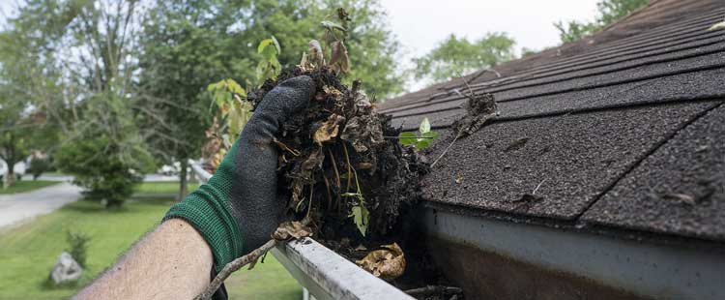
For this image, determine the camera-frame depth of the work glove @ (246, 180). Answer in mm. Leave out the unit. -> 580
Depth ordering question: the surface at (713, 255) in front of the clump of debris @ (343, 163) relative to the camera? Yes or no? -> yes
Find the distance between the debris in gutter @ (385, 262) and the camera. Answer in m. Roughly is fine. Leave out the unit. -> 0.55
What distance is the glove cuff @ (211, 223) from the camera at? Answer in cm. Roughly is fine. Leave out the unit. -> 56
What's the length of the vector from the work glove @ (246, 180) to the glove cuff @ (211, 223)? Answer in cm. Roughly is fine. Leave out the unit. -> 5
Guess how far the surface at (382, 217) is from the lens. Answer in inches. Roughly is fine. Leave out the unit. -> 23
